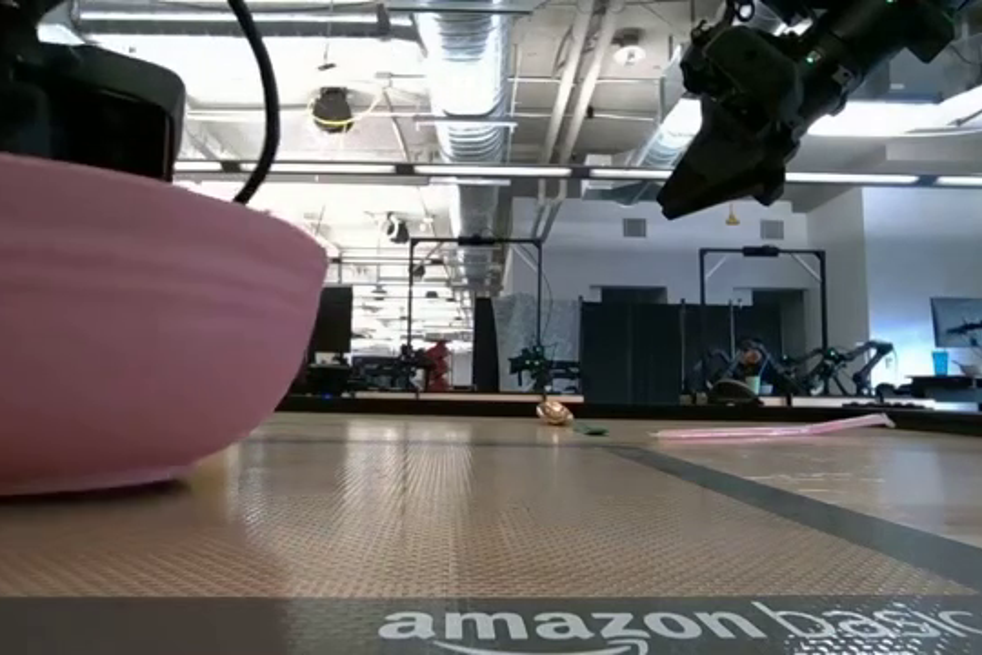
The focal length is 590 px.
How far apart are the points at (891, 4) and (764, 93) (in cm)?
13.4
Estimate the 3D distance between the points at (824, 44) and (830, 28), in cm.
1.3
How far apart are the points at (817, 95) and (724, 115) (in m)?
0.07
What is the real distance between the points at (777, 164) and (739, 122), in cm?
10.6
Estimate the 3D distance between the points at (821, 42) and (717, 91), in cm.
8.1
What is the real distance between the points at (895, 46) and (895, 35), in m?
0.009
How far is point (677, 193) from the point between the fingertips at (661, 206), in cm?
2.4
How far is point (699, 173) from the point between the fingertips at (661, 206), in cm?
4.1
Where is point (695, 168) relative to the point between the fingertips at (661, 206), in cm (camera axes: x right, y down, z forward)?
1.6, -2.1, -3.1
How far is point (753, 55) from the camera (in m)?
0.36
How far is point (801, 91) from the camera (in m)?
0.41
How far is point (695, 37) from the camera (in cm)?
44.1
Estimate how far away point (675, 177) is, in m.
0.44
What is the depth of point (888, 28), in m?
0.40
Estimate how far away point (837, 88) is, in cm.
41.0
